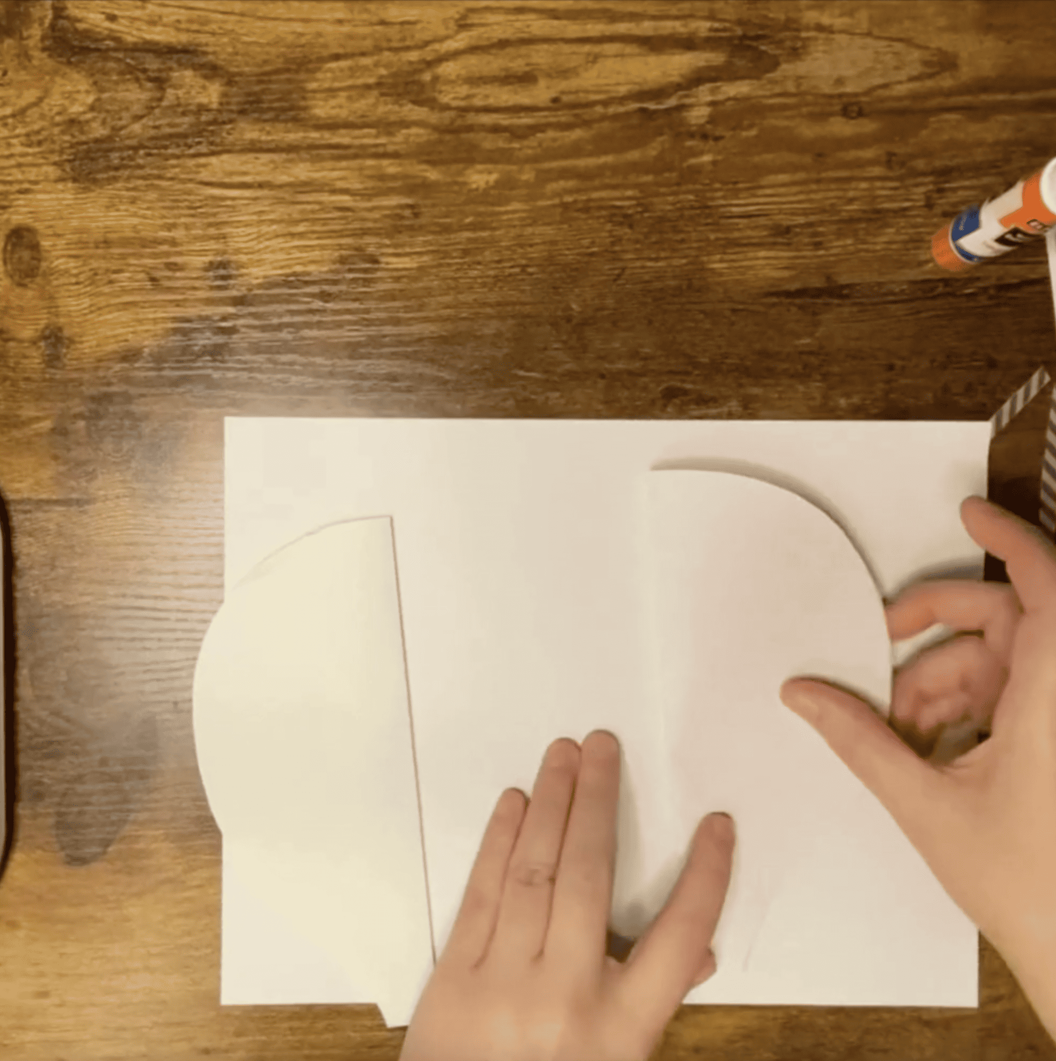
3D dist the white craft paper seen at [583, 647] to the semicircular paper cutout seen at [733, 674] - 5.6 cm
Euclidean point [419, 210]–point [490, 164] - 3.0 cm
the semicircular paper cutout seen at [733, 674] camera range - 50.3 cm
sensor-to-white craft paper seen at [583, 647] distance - 50.4 cm
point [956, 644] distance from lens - 49.7 cm
